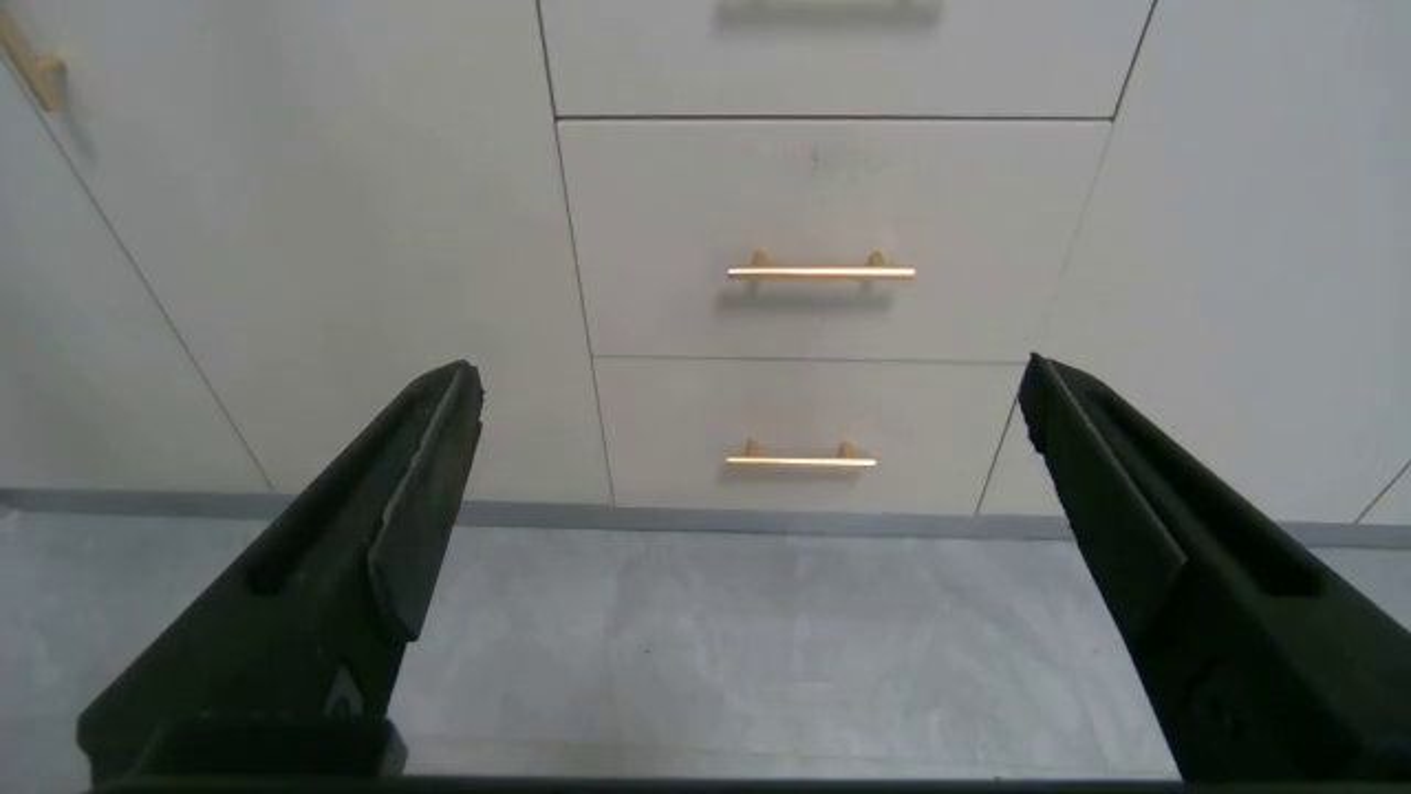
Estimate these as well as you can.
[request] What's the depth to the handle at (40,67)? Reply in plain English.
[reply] Somewhere near 51.1 centimetres.
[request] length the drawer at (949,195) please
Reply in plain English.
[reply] Around 40.9 centimetres long.
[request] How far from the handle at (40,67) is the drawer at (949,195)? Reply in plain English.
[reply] roughly 67.7 centimetres
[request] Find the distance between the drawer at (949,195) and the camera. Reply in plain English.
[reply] Around 56.8 centimetres.
